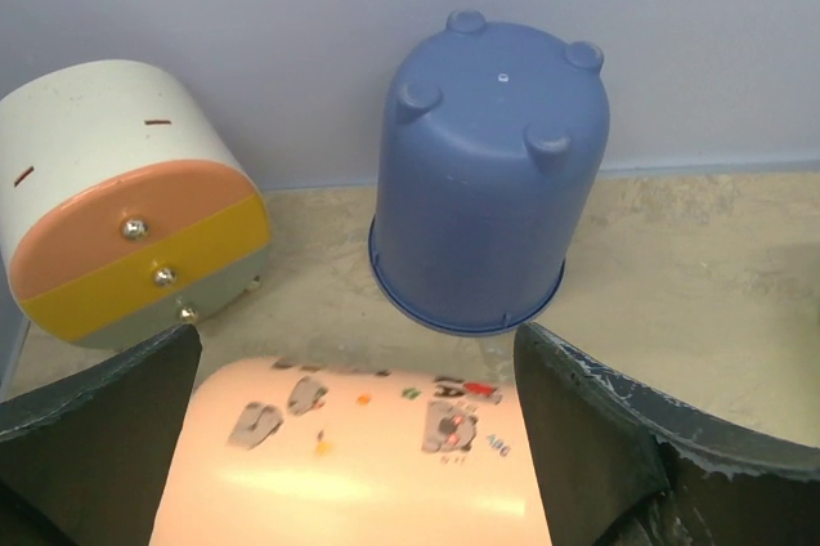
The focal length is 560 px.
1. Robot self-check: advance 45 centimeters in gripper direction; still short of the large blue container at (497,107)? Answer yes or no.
No
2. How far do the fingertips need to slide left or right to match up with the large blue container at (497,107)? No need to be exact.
Right: 10 centimeters
